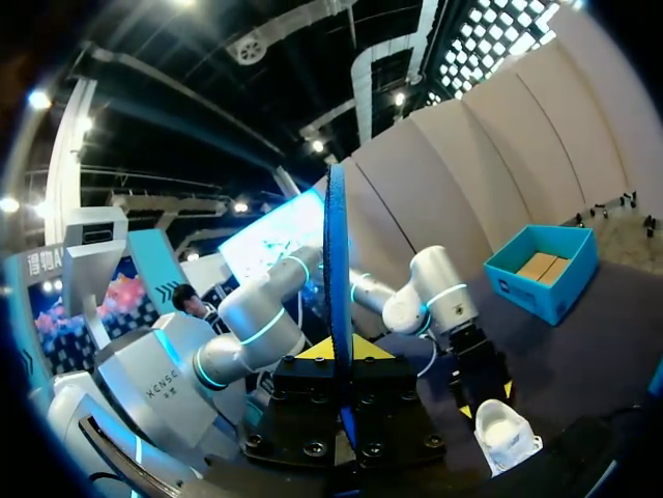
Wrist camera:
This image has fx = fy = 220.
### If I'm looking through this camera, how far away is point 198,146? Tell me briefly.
It's 3.35 m away.

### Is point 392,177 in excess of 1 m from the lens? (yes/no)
Yes.

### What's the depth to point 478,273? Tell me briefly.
About 0.95 m.

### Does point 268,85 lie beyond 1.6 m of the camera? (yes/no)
Yes.

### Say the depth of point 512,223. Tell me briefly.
Its depth is about 1.75 m.

